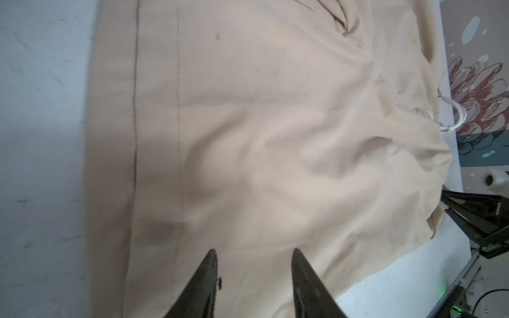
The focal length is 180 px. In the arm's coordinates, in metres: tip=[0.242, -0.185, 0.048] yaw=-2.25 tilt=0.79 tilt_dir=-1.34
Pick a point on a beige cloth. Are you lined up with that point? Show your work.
Beige cloth: pixel (262, 144)
Where the gripper would land if lowered straight down: (224, 239)
Error right in the picture ≈ 0.030 m
Error up in the picture ≈ 0.065 m
Picture right, in the arm's axes = (cos(yaw), sin(yaw)) = (cos(-2.25), sin(-2.25)) = (-0.628, -0.778)
Picture up, in the arm's axes = (-sin(yaw), cos(yaw)) = (0.778, -0.628)
Move = error right * picture right + error up * picture up = 0.030 * (-0.628, -0.778) + 0.065 * (0.778, -0.628) = (0.032, -0.064) m
Goal = tip + move = (0.242, -0.185) + (0.032, -0.064) = (0.274, -0.249) m
Distance to move = sqrt(0.032^2 + (-0.064)^2) = 0.072 m
Lined up (within 0.02 m)? 0.072 >= 0.02, so no
